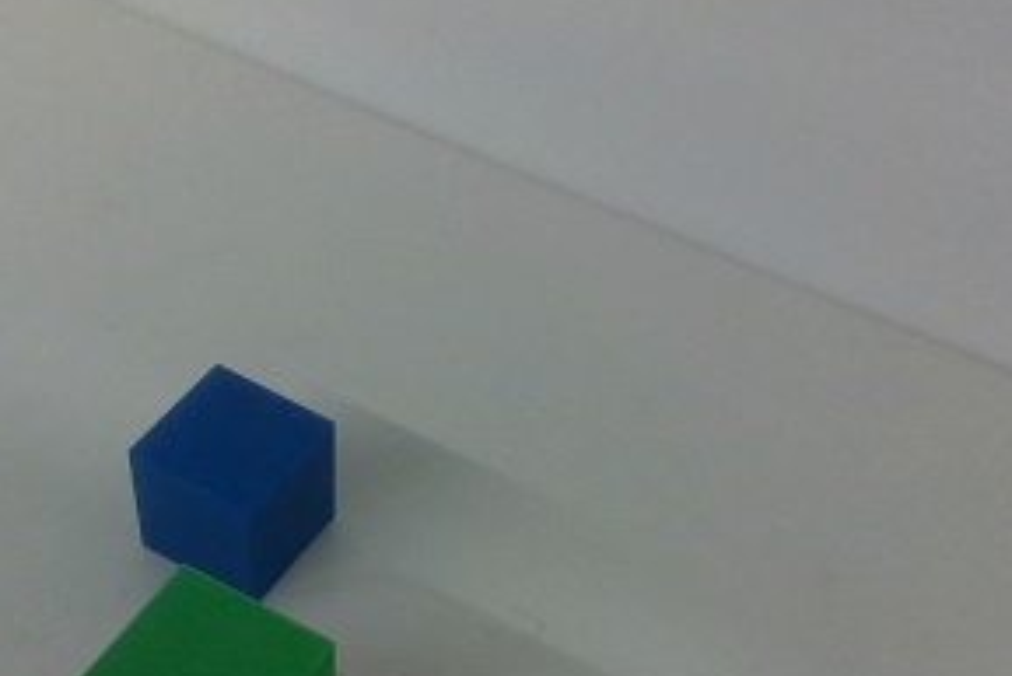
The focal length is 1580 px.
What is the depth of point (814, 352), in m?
0.645
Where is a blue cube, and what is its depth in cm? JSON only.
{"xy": [232, 457], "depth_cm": 52.5}
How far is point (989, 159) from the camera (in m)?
0.573
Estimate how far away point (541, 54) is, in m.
0.642
